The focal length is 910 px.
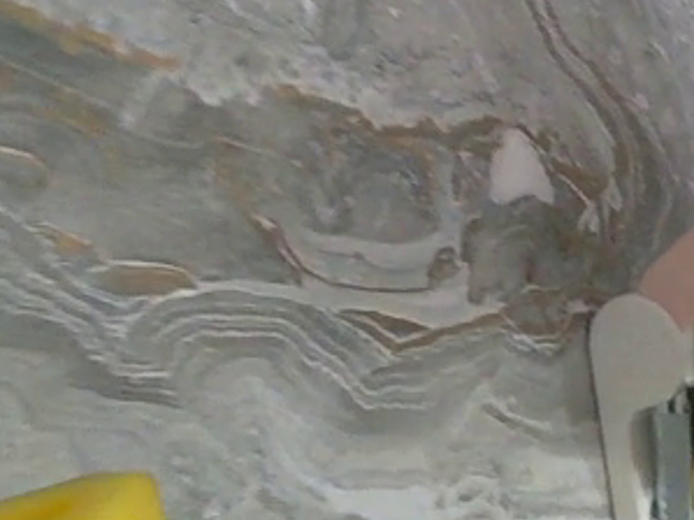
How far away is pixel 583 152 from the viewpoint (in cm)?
22.3

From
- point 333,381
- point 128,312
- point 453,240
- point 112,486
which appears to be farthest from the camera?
point 453,240

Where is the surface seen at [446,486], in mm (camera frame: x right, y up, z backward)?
(21, -46, -187)

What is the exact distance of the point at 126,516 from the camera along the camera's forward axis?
3.54 inches

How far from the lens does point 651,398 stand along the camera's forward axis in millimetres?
208

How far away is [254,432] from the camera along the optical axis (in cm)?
16.1

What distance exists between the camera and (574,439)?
21.3cm

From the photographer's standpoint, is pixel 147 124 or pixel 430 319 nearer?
pixel 147 124

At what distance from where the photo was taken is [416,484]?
18.3cm

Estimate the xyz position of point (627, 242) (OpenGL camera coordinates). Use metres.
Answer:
(0.073, 0.004, -0.231)

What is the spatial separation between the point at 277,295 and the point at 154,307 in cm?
2.3

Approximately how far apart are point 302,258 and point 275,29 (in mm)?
43

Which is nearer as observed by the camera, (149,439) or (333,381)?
(149,439)

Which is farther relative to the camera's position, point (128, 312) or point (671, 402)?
point (671, 402)

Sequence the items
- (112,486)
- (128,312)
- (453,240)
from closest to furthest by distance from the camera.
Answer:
(112,486), (128,312), (453,240)

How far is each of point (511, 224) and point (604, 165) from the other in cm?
4.1

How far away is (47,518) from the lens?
85mm

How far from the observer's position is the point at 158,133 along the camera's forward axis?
0.15 meters

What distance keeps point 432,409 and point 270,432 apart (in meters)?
0.04

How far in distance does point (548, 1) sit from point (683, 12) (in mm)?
65

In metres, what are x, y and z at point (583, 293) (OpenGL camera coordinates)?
(0.058, -0.008, -0.219)

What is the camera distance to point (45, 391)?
5.52 inches
